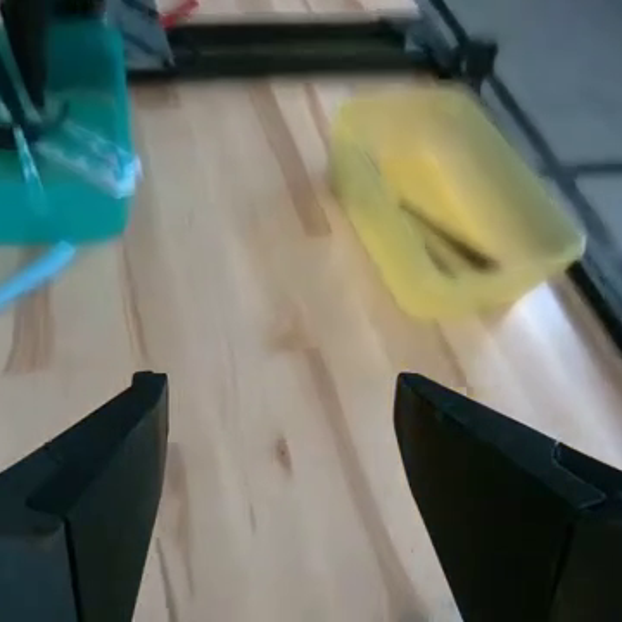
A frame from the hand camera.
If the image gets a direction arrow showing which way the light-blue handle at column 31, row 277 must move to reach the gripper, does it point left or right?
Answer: right
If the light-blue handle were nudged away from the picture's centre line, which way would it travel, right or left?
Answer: left
